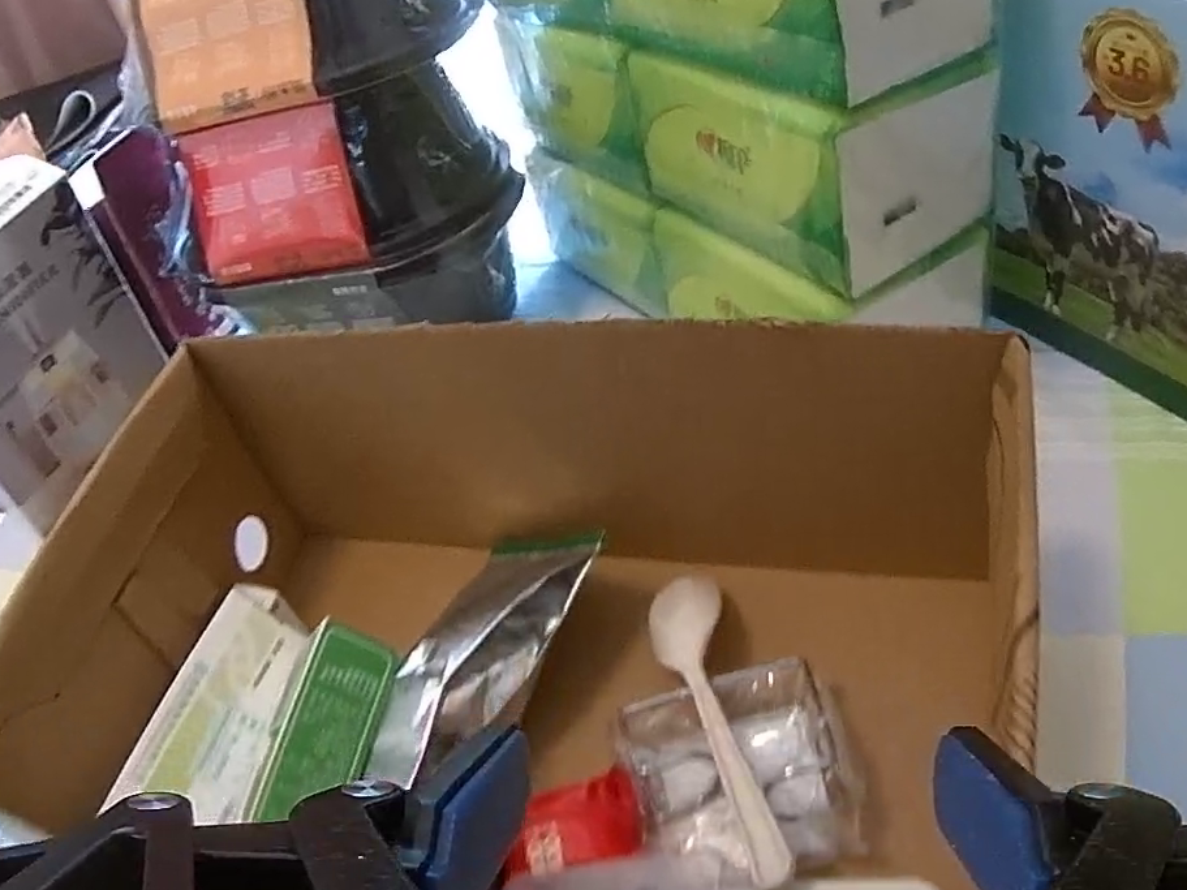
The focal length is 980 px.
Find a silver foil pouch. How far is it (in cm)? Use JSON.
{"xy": [486, 652], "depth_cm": 33.2}
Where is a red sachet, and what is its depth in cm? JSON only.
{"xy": [577, 815], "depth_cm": 32.1}
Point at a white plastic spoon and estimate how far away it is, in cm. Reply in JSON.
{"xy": [721, 717], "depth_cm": 32.5}
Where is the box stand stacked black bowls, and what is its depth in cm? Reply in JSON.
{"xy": [343, 117], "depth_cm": 41.5}
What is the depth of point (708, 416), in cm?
34.3
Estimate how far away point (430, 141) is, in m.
0.443
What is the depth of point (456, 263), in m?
0.472
